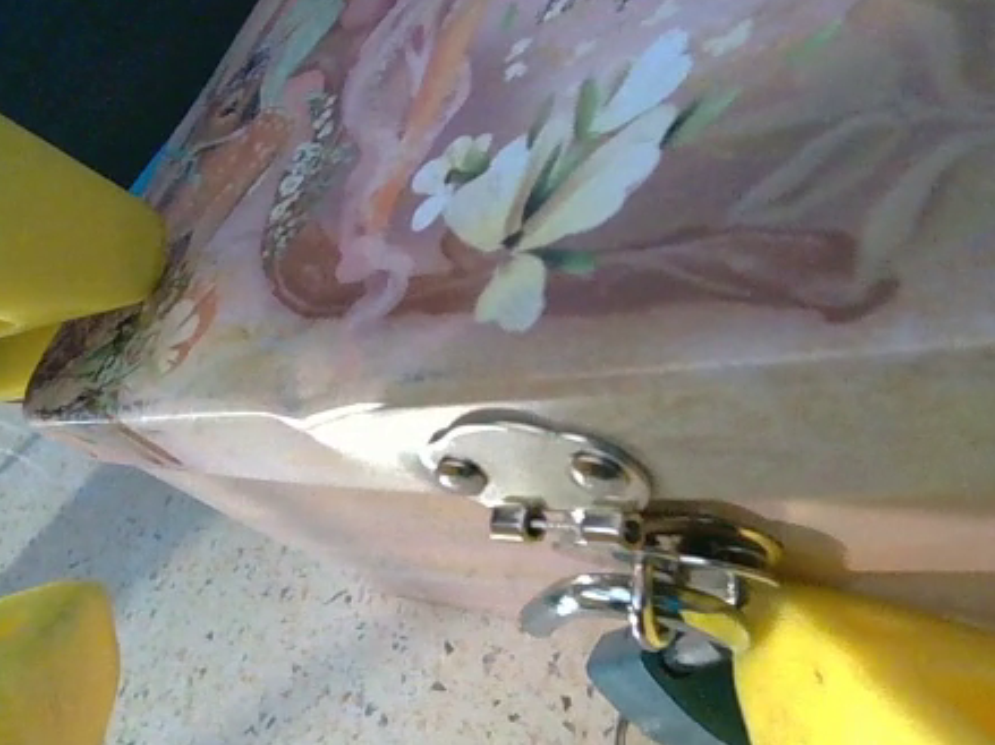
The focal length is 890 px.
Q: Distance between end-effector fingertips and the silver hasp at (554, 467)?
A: ~1.1 in
